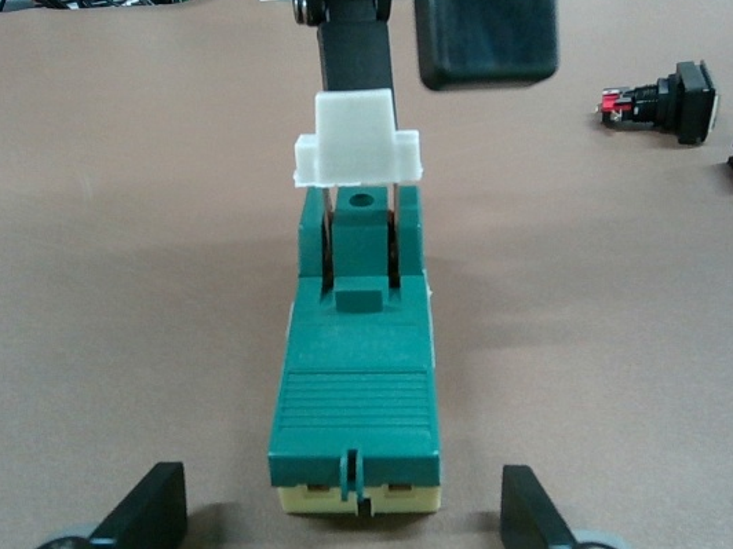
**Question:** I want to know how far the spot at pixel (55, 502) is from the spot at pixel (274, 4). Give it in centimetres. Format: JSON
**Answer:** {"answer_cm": 60.0}

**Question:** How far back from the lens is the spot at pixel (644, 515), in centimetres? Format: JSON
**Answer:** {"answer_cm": 14.5}

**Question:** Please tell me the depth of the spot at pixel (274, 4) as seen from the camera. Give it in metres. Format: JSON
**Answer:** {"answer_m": 0.622}

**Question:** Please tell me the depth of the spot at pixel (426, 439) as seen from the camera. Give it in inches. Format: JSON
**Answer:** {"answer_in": 5.2}

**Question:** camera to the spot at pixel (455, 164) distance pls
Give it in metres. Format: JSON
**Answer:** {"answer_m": 0.310}

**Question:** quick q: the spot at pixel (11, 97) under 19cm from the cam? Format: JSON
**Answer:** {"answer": false}

